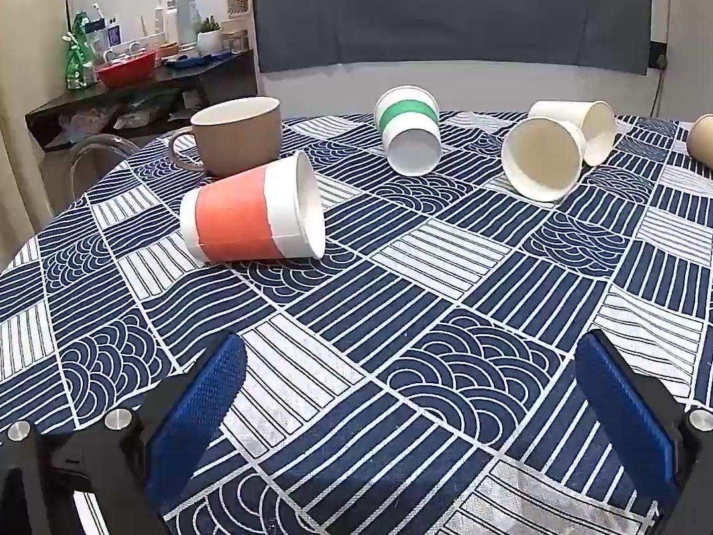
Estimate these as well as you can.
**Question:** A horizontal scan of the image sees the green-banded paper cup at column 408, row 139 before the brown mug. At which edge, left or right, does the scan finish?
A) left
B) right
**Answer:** A)

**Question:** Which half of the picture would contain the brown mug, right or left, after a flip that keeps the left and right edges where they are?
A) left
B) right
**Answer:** A)

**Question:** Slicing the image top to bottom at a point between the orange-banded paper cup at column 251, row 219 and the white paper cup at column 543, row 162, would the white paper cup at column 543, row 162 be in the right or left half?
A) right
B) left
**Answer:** A)

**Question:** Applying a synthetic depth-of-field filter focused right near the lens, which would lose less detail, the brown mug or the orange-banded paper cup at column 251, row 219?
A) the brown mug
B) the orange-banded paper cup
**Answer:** B)

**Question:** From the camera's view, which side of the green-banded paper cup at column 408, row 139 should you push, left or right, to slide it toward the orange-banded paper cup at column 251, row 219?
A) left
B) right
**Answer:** B)

